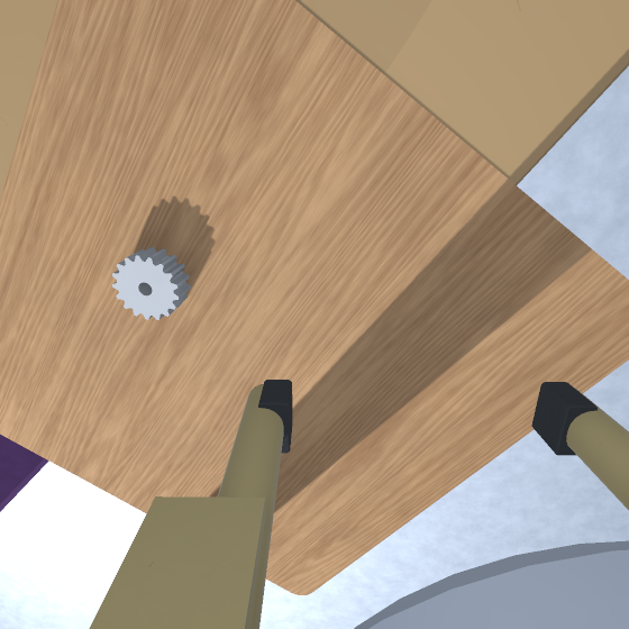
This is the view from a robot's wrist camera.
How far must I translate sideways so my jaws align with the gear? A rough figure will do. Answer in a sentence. In the left-right direction, the gear is displaced from the claw by 0.14 meters to the left.
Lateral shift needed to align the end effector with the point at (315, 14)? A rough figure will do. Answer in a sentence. Measured left/right from the fingertips, the point at (315, 14) sits 0.03 meters to the left.
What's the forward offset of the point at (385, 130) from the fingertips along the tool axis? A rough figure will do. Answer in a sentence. The point at (385, 130) lies ahead of the gripper tips, along the gripper axis, by 0.14 meters.
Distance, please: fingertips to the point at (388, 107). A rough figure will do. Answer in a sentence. From the end effector fingertips to the point at (388, 107) it is 0.18 meters.
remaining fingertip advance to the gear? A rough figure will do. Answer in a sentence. Looking down the gripper's axis, the fingertips are behind the gear by 0.15 meters.
